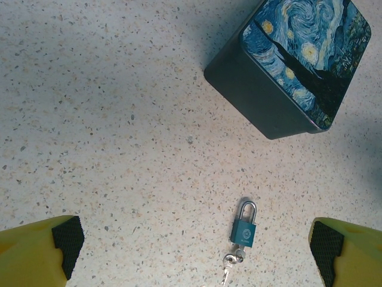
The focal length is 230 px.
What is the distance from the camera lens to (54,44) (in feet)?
0.692

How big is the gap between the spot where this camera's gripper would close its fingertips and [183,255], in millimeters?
157

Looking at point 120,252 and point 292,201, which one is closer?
point 120,252

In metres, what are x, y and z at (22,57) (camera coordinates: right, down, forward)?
(-0.147, -0.074, 0.200)

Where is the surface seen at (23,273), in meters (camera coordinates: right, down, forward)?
(-0.046, 0.036, 0.064)

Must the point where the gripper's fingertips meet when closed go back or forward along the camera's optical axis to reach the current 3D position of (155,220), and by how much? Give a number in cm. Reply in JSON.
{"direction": "forward", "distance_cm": 13.0}

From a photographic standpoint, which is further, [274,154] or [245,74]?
[274,154]

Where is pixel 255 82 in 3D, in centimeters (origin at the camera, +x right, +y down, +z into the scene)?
(6.2, -5.8, 22.1)

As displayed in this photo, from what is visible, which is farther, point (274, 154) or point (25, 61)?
point (274, 154)

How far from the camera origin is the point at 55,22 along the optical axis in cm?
21.4

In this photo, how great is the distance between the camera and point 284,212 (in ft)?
0.933

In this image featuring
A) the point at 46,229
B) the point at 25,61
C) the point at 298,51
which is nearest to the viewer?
the point at 46,229

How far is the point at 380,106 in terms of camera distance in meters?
0.397

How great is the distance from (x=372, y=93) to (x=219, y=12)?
30.3cm

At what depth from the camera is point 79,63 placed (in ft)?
0.713

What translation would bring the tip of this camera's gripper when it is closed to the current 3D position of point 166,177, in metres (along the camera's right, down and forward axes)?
(-0.026, 0.000, 0.141)

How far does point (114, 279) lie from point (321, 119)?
242mm

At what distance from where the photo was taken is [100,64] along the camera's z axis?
225mm

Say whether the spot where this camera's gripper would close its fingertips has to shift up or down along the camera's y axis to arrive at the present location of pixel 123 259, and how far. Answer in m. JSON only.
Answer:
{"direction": "down", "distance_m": 0.071}

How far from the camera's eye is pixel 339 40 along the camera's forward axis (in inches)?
9.95

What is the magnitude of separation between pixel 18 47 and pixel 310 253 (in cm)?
38.5

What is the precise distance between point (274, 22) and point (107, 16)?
166mm

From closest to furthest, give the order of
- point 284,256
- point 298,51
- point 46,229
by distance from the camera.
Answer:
point 46,229, point 298,51, point 284,256

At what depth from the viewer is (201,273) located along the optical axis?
0.767ft

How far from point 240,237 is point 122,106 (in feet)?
0.595

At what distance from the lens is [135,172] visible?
223mm

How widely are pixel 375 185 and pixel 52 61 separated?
464 mm
